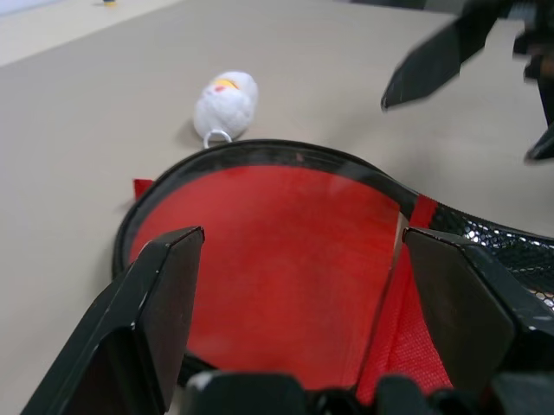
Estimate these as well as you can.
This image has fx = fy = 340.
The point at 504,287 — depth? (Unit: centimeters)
6.4

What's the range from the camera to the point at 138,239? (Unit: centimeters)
18.9

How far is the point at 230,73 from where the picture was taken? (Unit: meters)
0.296

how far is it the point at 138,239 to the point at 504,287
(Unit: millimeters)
173

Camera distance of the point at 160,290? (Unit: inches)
2.6

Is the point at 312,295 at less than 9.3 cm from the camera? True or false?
false

